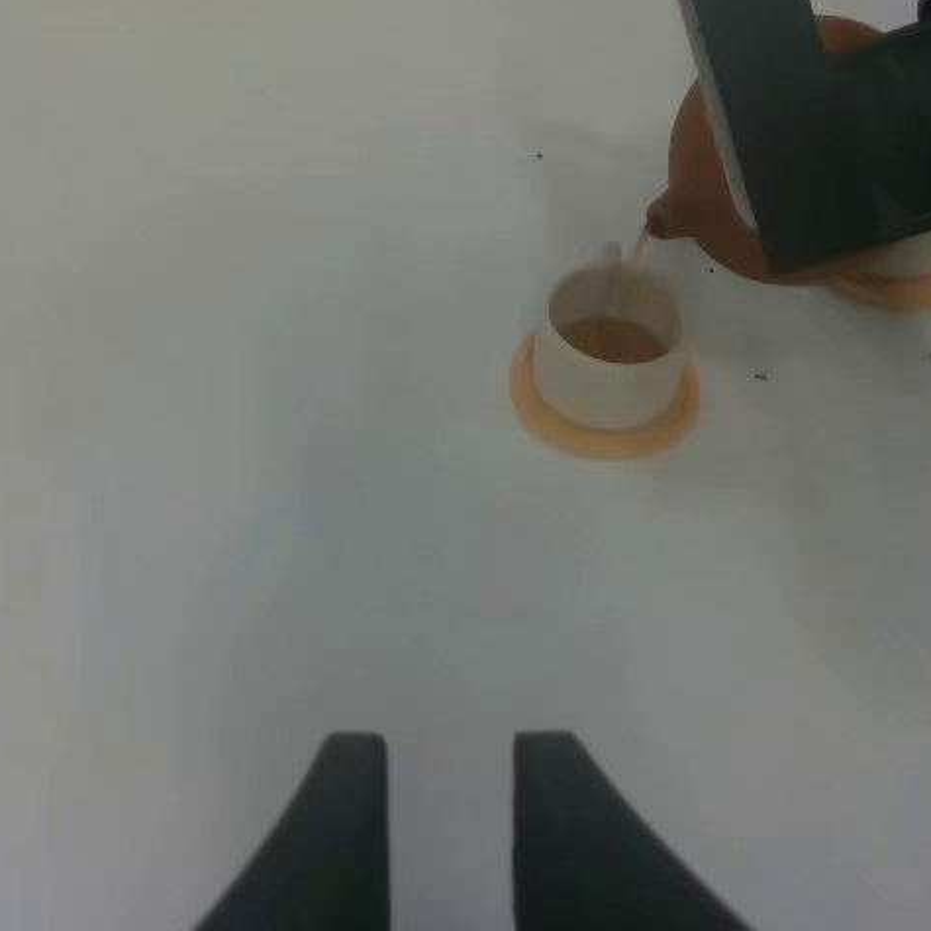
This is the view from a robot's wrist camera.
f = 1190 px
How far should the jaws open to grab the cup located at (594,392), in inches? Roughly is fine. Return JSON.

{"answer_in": 2}

